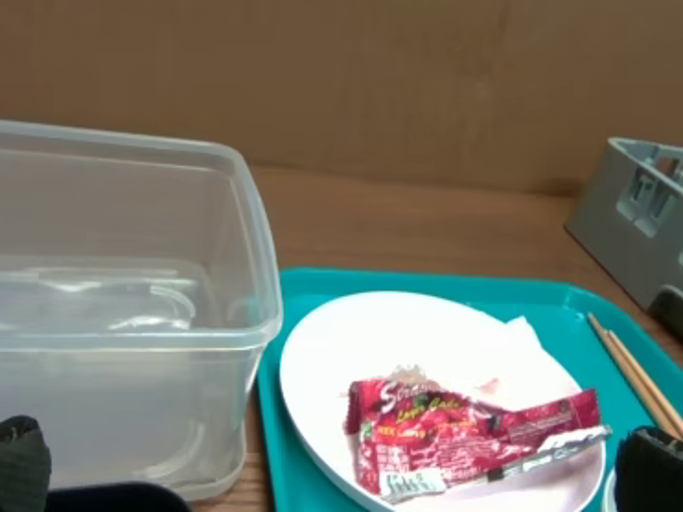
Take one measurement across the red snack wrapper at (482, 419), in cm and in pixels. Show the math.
Real span ≈ 12.8 cm
Edge pixels: (355, 445), (595, 397)
Span in pixels = sqrt((595 - 355)^2 + (445 - 397)^2) = 245 px
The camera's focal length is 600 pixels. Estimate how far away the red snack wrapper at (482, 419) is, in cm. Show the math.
Distance = focal length * real span / span in pixels = 600 * 12.8 / 245 = 31.3 cm
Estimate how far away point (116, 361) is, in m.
0.216
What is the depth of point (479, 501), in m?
0.297
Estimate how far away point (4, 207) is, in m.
0.352
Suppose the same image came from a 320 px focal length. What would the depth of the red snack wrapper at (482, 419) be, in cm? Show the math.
Distance = focal length * real span / span in pixels = 320 * 12.8 / 245 = 16.7 cm
